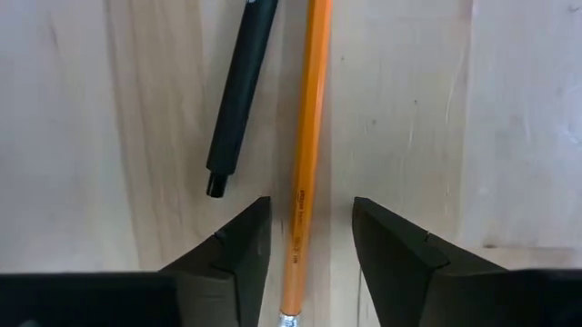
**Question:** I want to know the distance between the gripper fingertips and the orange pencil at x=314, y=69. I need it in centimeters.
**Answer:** 5.0

